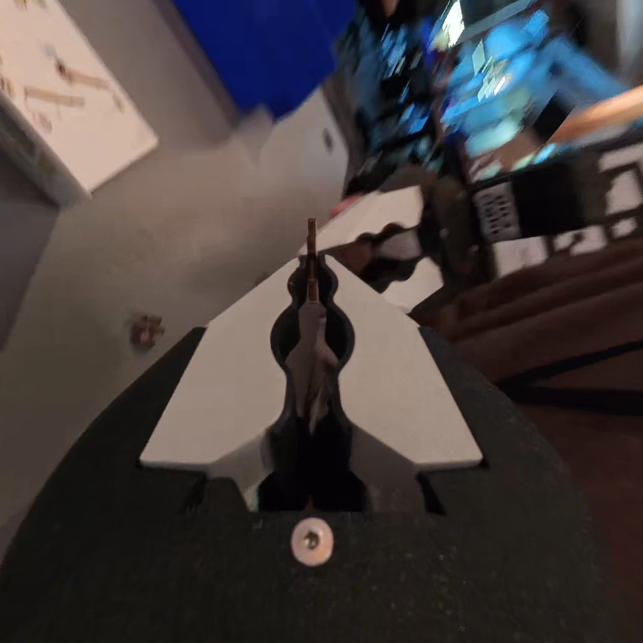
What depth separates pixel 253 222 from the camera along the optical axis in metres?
0.300

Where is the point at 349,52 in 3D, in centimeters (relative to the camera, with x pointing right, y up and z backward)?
(29.2, 292.1, -358.0)

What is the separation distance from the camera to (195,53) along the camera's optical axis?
270 mm

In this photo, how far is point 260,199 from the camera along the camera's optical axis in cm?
31.6

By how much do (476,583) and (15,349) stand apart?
0.165 m

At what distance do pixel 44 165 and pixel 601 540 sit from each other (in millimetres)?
329

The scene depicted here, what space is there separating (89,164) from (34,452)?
0.442 feet

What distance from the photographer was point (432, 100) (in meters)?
3.223

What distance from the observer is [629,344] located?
0.847 ft

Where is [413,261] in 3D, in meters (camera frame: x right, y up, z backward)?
(0.059, 0.041, -0.227)

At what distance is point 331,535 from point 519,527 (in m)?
0.030

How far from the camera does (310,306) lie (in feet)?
1.187

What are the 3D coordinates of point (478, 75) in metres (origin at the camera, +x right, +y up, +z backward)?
(1.986, 3.149, -4.269)

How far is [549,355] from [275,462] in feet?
0.986

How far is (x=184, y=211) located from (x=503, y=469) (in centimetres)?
22.9

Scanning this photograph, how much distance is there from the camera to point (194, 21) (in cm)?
26.3

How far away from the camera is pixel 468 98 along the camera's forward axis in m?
4.260

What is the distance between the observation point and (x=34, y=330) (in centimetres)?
14.2
